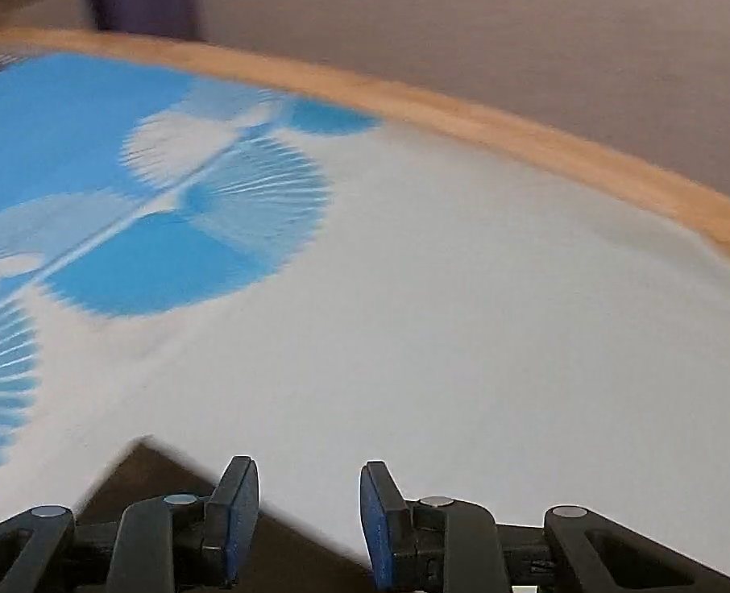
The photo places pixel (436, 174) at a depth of 52.7 cm.
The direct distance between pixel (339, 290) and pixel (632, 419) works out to 21.1 cm.
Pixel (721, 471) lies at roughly 29.5 cm from the camera.
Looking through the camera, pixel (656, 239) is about 45.2 cm away.
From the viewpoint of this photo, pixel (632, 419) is 32.8 cm away.
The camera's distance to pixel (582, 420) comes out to 33.0 cm.
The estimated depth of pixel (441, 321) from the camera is 39.4 cm.
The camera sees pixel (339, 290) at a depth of 42.1 cm.
